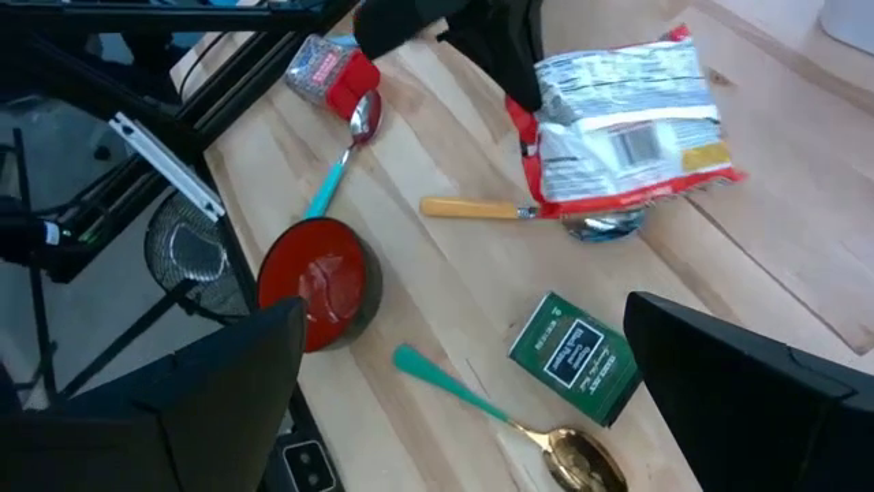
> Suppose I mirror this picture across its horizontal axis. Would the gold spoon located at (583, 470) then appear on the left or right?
Right.
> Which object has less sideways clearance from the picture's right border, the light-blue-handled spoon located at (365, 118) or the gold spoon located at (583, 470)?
The gold spoon.
